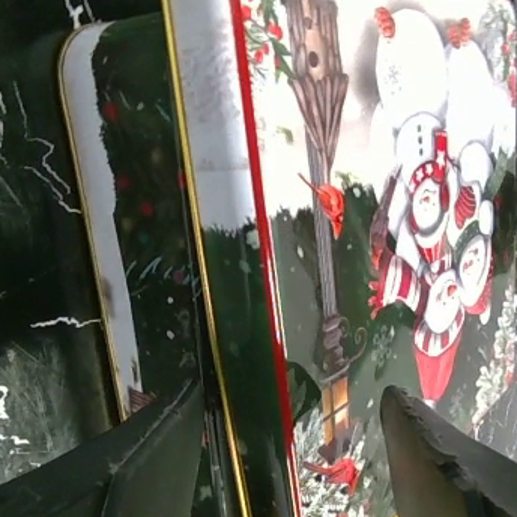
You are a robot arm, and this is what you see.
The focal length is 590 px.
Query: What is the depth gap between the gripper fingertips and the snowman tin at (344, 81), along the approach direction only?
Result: 2.2 inches
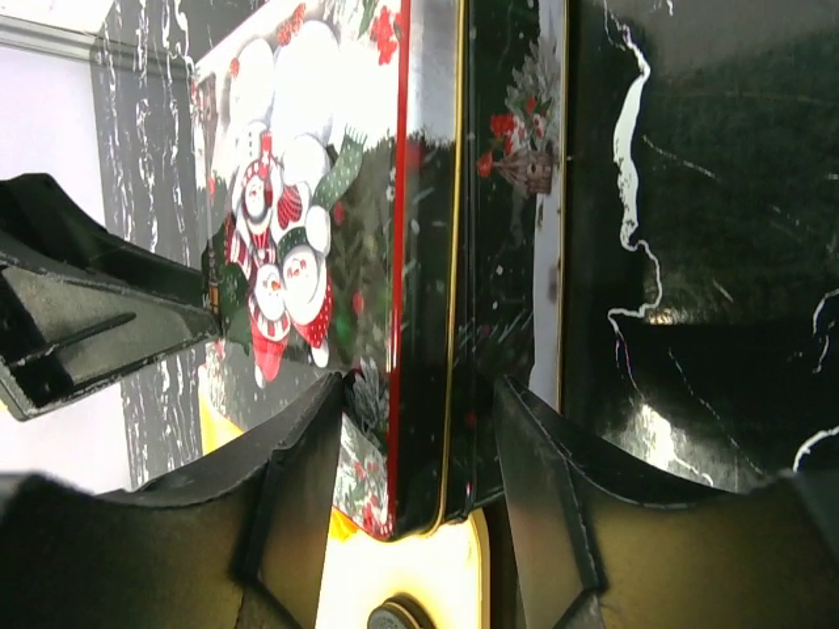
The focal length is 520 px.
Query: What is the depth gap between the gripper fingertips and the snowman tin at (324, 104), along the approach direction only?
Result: 2.6 inches
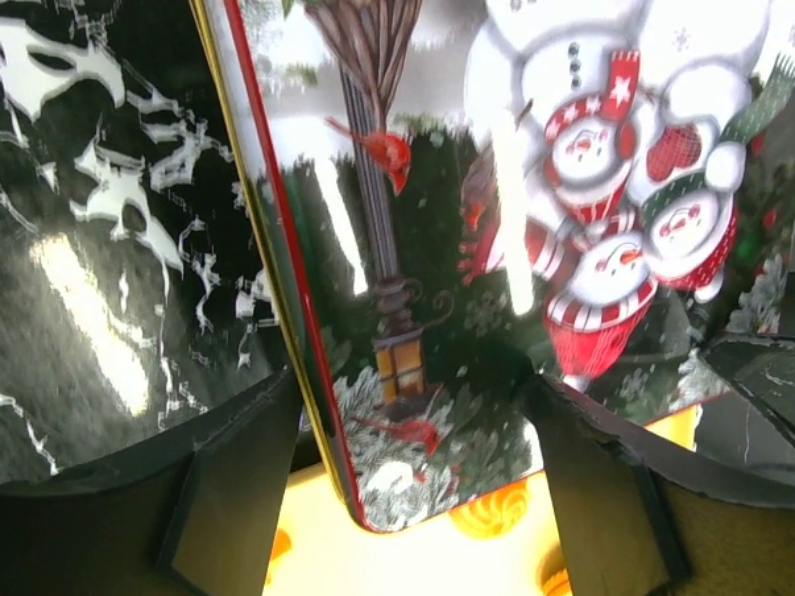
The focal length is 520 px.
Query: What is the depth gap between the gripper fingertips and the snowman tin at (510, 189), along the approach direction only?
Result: 0.9 inches
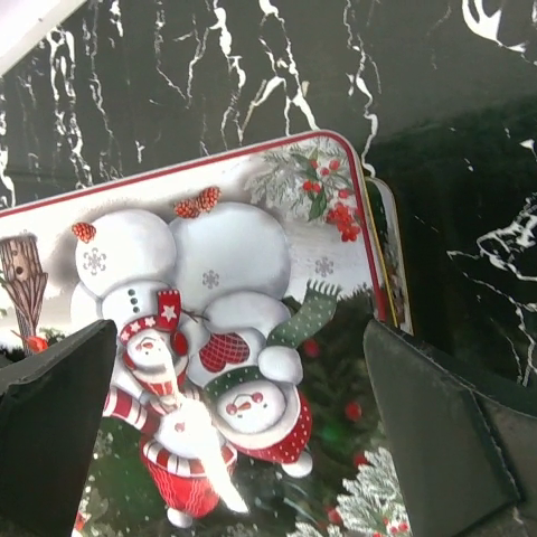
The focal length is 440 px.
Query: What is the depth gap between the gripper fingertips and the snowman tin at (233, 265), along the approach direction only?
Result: 0.6 inches
